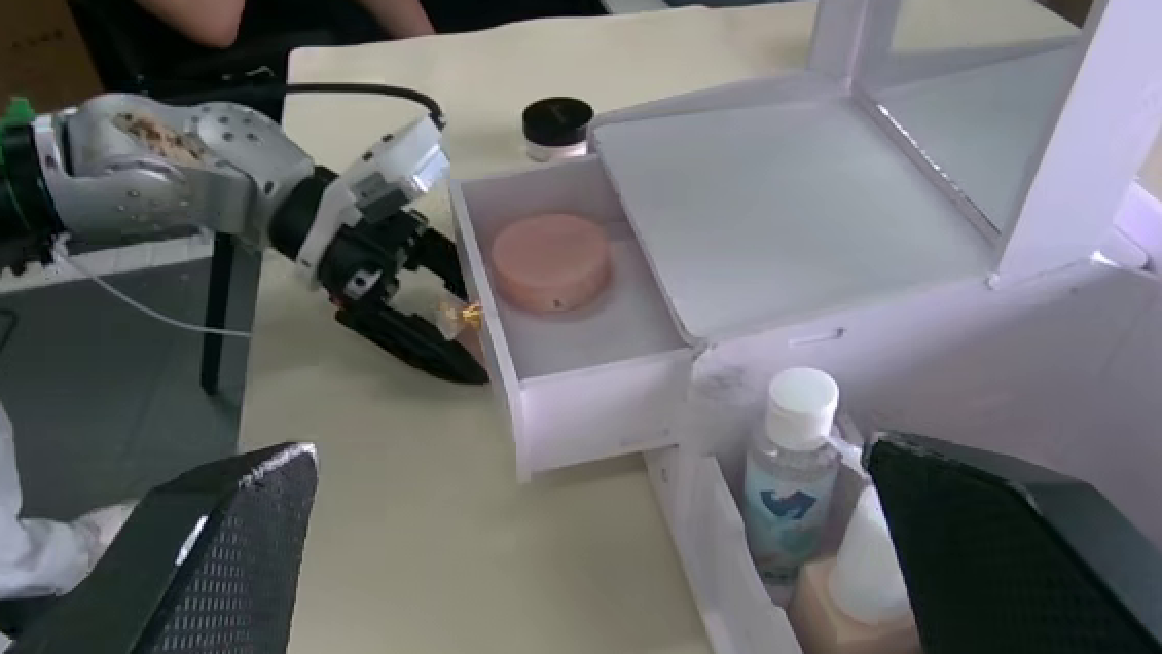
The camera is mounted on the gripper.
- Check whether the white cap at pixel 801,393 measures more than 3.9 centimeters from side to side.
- no
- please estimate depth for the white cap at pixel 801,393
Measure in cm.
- The depth is 26.8 centimeters.
